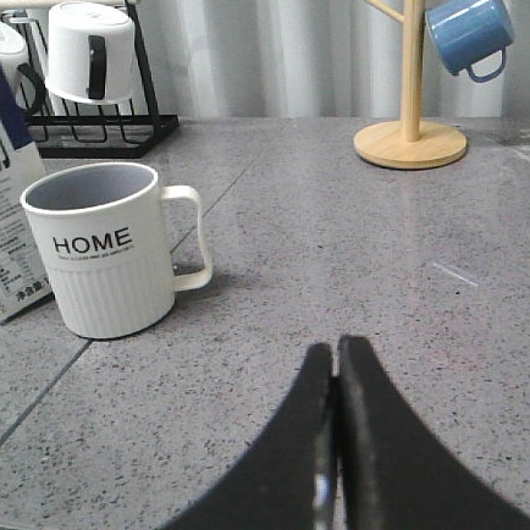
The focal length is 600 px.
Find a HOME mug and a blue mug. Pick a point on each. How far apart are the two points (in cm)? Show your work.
HOME mug: pixel (94, 213), depth ≈ 35.2 cm
Blue mug: pixel (471, 28), depth ≈ 58.3 cm
Offset in the image plane ≈ 32.8 cm
Depth offset = 58.3 - 35.2 = 23.1 cm
Distance = √(offset in the image plane² + depth offset²) = √(32.8² + 23.1²) = 40.1 cm
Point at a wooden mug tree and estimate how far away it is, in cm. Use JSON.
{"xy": [406, 144], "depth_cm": 66.8}
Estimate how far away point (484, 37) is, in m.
0.585
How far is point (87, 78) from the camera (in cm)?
62.8
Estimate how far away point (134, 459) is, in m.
0.307
